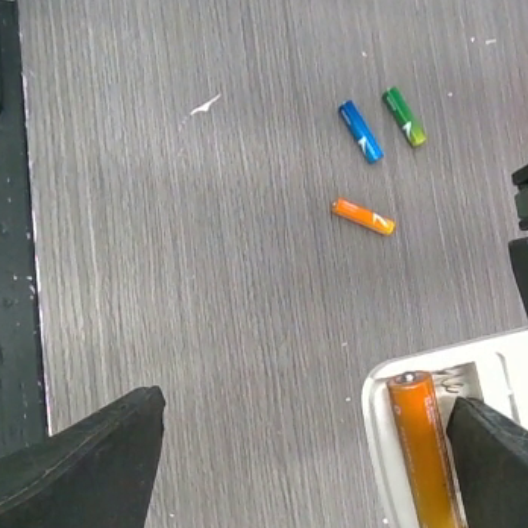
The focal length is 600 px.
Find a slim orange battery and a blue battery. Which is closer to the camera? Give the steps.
Slim orange battery: pixel (413, 387), depth ≈ 13.7 cm
Blue battery: pixel (349, 113), depth ≈ 38.6 cm
Comparison: 13.7 < 38.6
Answer: slim orange battery
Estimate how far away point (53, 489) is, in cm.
8.7
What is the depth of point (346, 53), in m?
0.401
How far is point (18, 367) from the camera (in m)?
0.300
